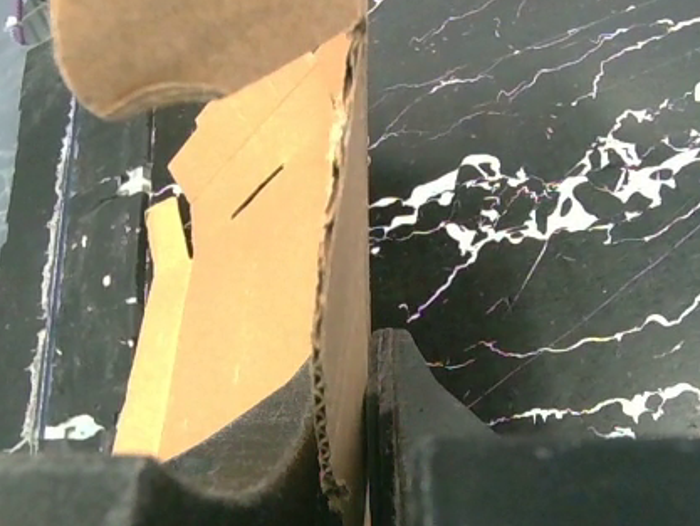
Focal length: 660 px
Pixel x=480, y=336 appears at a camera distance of 28.8 cm.
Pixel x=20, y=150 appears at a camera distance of 51.0 cm.
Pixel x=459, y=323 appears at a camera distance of 29.5 cm.
